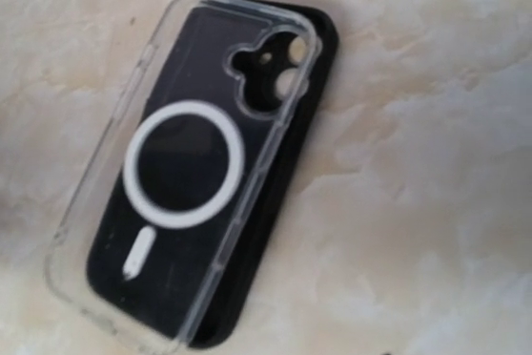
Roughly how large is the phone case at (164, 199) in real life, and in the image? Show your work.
Actual span ≈ 16.6 cm
Edge pixels: (104, 328), (256, 3)
Span in the image = sqrt((256 - 104)^2 + (328 - 3)^2) = 359 px
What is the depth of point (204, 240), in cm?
19.2
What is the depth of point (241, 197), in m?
0.191
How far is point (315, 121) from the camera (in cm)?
20.3
